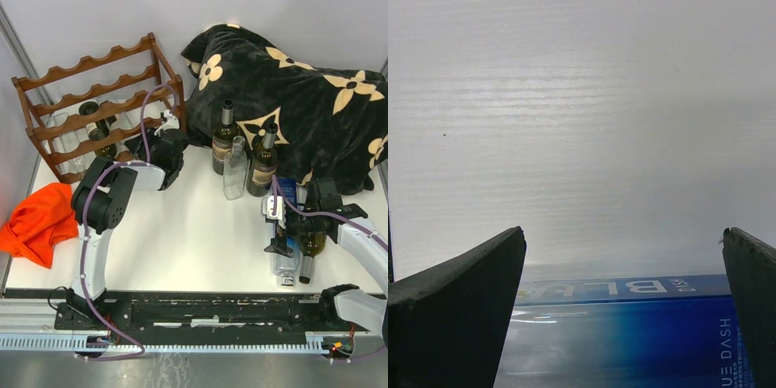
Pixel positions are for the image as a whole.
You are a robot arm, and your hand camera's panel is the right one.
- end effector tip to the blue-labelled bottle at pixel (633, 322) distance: 4.7 cm
